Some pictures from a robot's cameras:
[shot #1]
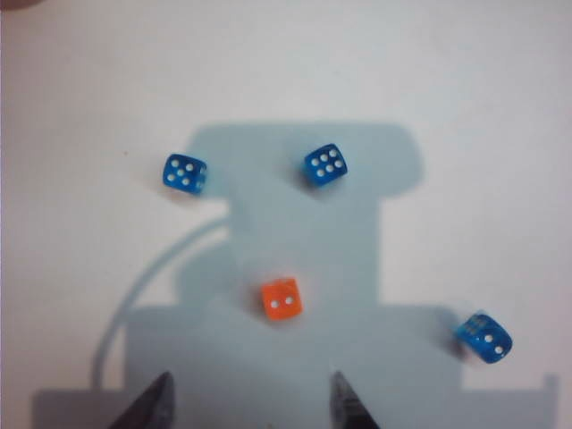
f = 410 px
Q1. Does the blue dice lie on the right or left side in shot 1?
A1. right

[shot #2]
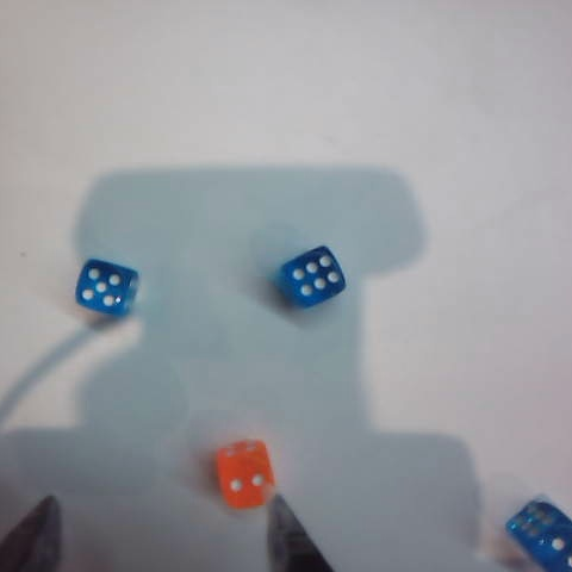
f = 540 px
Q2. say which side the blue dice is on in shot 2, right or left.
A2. left

